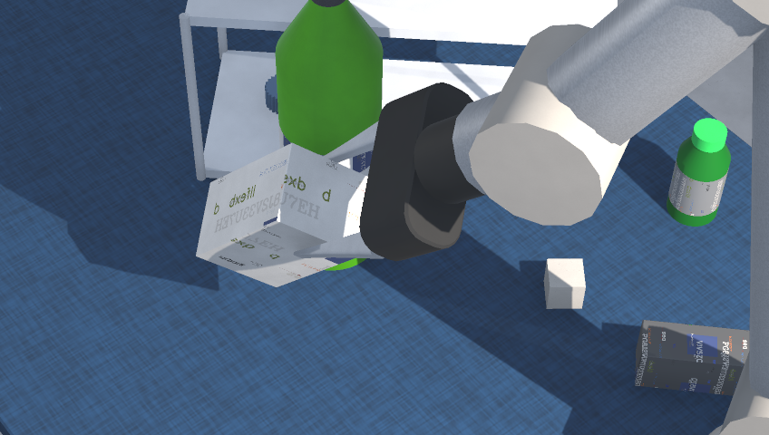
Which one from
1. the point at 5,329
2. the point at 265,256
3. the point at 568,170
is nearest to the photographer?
the point at 568,170

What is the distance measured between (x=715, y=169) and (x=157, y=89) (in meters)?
0.555

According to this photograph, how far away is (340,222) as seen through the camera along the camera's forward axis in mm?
1288

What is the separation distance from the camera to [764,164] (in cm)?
102.4

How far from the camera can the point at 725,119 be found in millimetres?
2513

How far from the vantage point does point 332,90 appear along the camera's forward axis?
1.302 meters

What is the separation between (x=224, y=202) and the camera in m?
1.335

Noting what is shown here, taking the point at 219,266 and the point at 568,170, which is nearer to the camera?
the point at 568,170

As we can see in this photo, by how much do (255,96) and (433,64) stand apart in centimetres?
18.2

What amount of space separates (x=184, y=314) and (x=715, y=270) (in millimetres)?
482

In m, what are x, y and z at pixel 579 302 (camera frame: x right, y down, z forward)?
(0.173, 0.075, 1.448)

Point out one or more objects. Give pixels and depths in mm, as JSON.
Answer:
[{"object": "box", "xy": [280, 215], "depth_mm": 1254}]

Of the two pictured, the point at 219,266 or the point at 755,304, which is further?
the point at 219,266

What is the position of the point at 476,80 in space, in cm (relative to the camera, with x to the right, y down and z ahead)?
(9.2, -13.7, 162.4)

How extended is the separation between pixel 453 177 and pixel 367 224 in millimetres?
86

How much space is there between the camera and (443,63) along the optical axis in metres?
1.639

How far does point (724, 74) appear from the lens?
2576 millimetres

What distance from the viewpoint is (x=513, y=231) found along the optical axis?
4.962ft
